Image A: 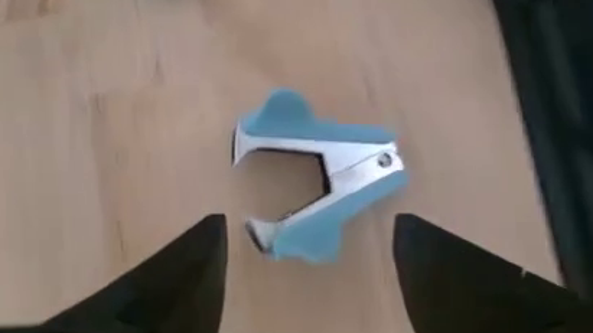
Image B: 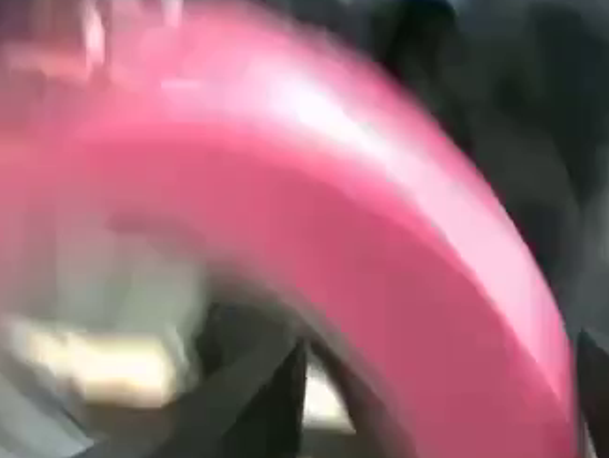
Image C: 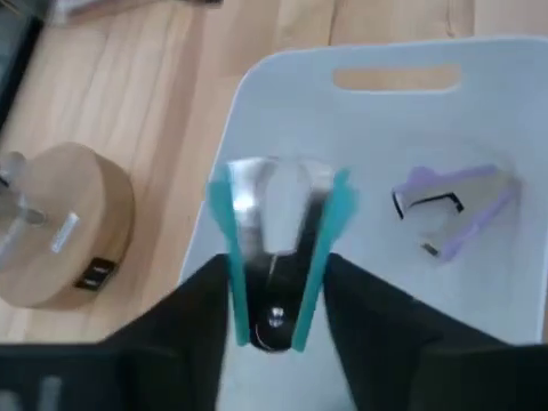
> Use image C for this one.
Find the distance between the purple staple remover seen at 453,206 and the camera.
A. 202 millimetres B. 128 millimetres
A.
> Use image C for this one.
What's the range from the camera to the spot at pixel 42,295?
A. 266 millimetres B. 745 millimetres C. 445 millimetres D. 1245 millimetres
A.
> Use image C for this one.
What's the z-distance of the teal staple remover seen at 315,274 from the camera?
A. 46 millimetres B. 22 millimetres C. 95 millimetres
C.
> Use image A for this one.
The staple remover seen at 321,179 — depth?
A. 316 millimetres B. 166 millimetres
B.
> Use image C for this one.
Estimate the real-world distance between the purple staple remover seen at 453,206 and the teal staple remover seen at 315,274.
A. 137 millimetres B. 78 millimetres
A.
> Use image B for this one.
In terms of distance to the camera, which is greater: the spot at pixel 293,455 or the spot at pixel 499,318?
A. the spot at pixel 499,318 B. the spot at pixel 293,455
B.
